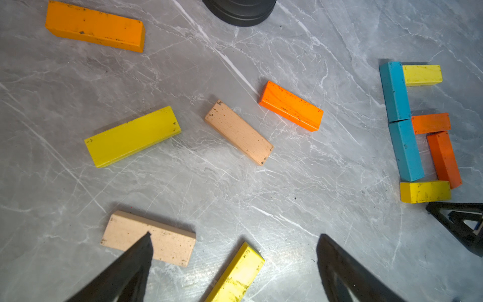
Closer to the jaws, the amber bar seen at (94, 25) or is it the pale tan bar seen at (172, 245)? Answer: pale tan bar
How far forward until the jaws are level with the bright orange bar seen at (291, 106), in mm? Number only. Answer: 162
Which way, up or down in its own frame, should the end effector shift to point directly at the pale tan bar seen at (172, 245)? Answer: down
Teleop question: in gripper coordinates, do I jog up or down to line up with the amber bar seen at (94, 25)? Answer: up
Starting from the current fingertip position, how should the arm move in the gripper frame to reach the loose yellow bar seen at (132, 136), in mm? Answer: left by 109, up by 18, forward by 102
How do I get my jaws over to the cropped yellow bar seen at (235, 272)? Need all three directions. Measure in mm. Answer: left by 1, down by 116, forward by 49
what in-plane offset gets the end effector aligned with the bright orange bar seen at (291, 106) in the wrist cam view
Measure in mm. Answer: right by 73, up by 33
